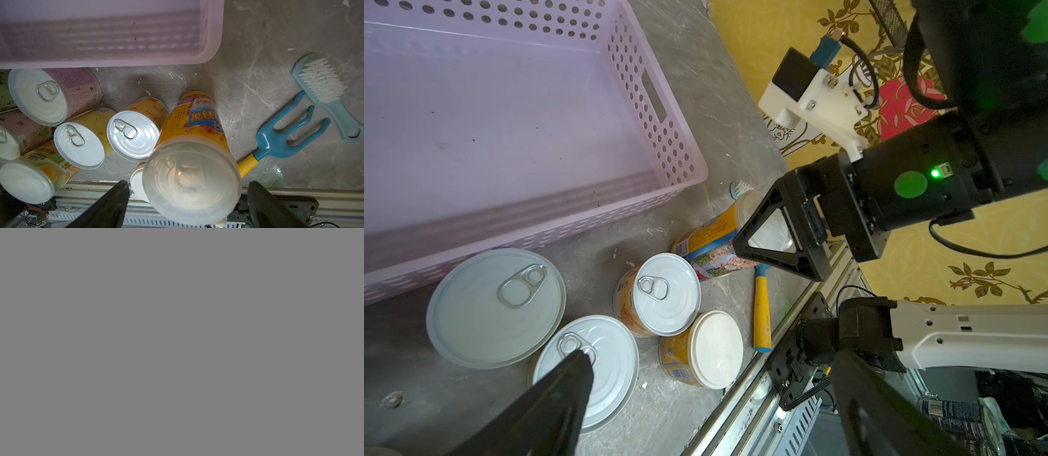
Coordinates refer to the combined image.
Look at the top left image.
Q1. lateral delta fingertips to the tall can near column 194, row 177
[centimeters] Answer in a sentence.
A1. Measured left/right from the fingertips, the tall can near column 194, row 177 sits 0.4 cm to the right.

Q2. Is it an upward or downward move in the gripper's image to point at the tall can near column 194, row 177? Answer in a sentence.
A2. To face the tall can near column 194, row 177 head-on, the arm should shift in its camera frame up.

